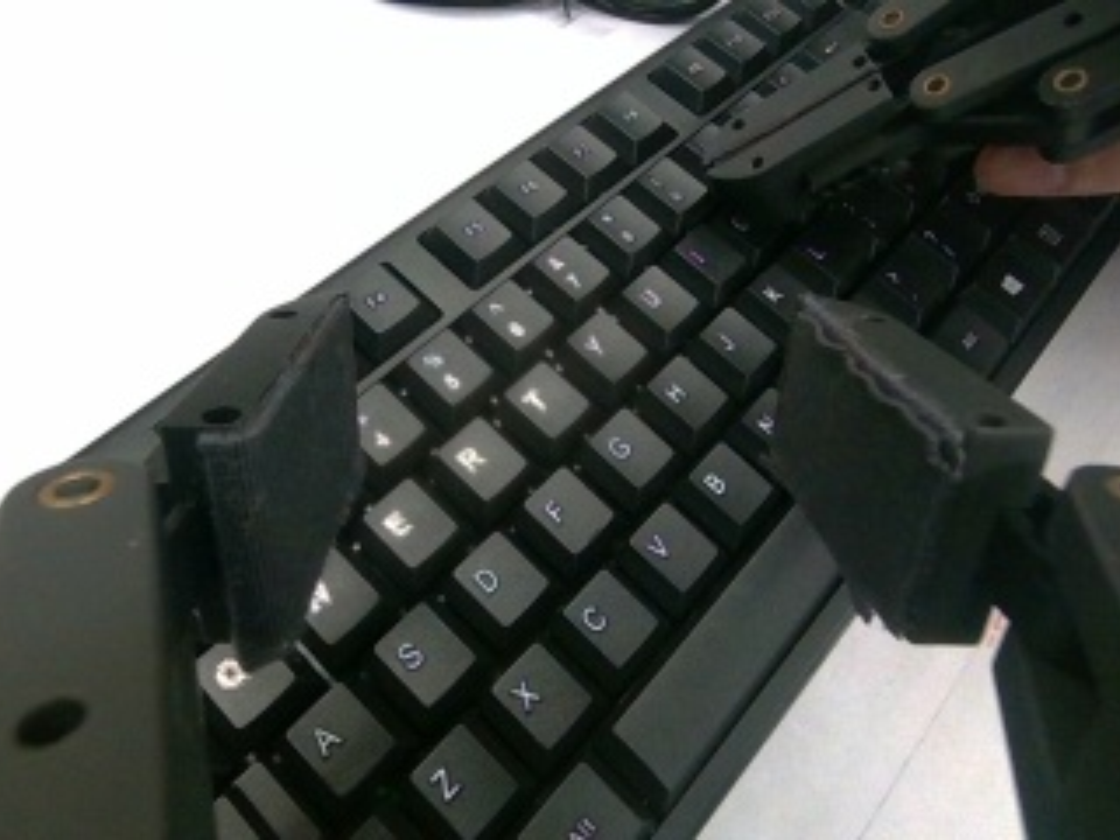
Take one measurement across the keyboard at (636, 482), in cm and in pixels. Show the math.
Physical span: about 12.7 cm
Edge pixels: (341, 272), (840, 627)
Span in the image = sqrt((840 - 341)^2 + (627 - 272)^2) = 612 px
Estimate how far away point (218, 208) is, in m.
0.194
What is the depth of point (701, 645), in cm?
14.0
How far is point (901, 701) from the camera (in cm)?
15.7
